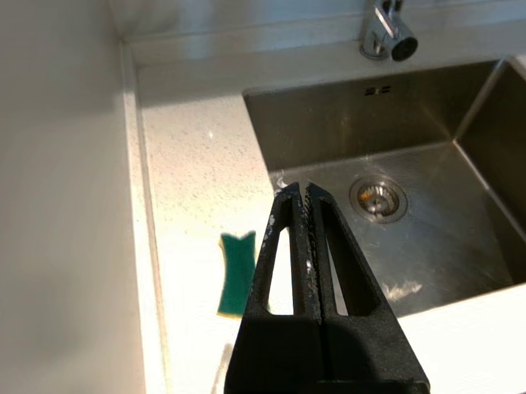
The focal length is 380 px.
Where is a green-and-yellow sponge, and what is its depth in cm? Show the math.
Location: (237, 273)
Opposite edges: (235, 318), (237, 237)
Size in the image = √((237 - 235)² + (318 - 237)²) = 81 px
True size ≈ 9.1 cm
Distance = focal length × true size / size in the image = 380 × 9.1 / 81 = 42.7 cm
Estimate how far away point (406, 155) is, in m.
0.832
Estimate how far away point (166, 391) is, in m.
0.325
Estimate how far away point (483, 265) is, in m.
0.686
